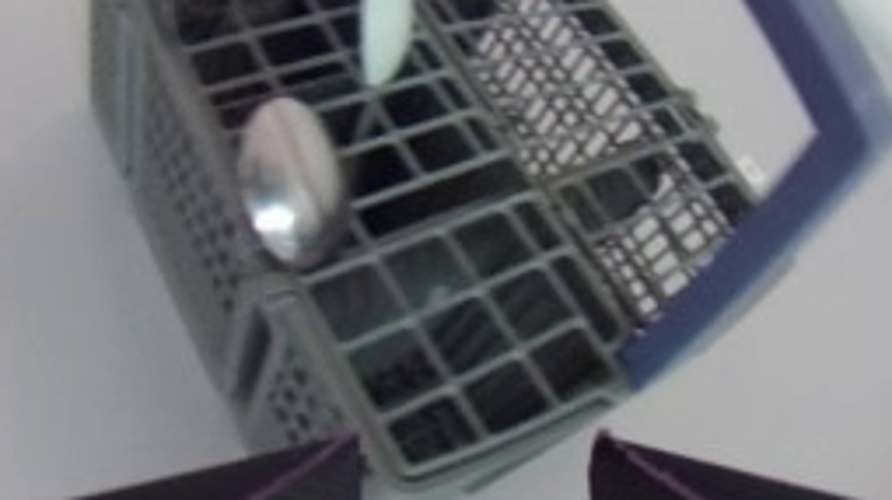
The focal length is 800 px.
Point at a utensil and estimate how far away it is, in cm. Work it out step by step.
Position in the image: (288, 159)
Edge pixels: (292, 99), (292, 263)
Size in the image = 263 - 99 = 164 px
Physical size: about 3.7 cm
Distance = focal length * physical size / size in the image = 800 * 3.7 / 164 = 18.0 cm
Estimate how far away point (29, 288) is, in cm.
25.6
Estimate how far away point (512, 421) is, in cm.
17.3
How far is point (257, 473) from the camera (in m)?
0.10
